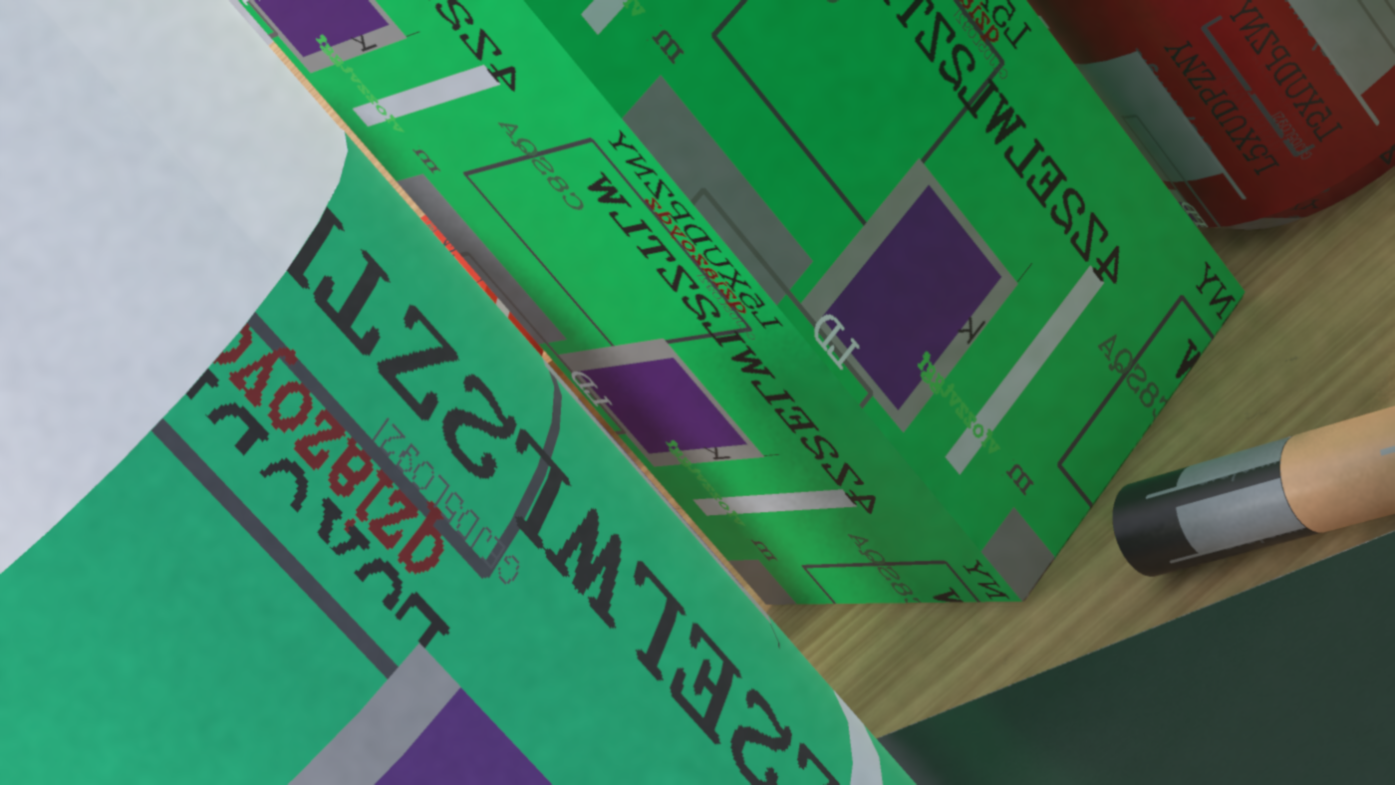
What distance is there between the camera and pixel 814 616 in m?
0.50

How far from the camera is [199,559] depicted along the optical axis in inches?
9.25

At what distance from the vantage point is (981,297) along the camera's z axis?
1.486 ft

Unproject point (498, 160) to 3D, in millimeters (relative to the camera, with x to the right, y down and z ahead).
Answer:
(-31, -36, 451)

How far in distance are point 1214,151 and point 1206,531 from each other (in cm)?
9.0

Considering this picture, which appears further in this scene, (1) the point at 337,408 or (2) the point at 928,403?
(2) the point at 928,403

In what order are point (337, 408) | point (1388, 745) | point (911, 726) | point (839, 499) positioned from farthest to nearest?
point (839, 499), point (911, 726), point (1388, 745), point (337, 408)

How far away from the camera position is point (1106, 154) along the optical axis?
0.47m

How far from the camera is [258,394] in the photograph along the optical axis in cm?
23.9

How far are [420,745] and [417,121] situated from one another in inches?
8.89

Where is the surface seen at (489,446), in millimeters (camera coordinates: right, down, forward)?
(-18, 5, 256)

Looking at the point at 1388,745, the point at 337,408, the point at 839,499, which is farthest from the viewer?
the point at 839,499

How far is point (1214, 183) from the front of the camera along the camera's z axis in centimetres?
48.8

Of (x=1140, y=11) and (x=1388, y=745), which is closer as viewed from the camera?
(x=1388, y=745)

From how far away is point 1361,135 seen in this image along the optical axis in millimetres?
476

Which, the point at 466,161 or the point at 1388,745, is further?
the point at 466,161

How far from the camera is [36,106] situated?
230 mm

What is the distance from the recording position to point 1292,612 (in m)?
0.39

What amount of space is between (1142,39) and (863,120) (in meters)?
0.06

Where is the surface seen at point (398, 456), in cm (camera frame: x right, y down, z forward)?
(-2.5, 0.5, 24.7)

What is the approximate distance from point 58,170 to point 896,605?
10.62 inches

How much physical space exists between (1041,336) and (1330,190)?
0.06 metres

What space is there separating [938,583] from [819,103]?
8.2 cm
